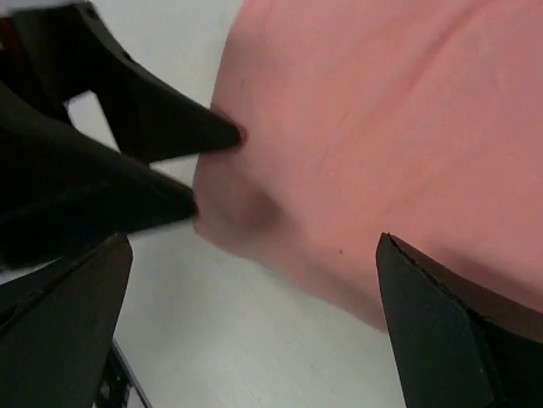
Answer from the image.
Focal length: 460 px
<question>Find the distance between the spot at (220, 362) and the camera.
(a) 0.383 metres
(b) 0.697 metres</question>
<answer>a</answer>
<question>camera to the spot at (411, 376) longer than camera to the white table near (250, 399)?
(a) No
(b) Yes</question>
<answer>a</answer>
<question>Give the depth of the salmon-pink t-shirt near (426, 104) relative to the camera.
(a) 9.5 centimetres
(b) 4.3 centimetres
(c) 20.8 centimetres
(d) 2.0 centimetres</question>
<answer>c</answer>
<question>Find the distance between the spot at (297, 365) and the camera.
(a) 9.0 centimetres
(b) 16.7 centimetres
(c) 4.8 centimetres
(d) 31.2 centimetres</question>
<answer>d</answer>
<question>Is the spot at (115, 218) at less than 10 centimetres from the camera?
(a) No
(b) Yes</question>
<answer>a</answer>
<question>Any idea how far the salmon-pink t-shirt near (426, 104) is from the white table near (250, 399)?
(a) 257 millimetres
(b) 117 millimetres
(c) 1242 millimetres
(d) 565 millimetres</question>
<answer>a</answer>
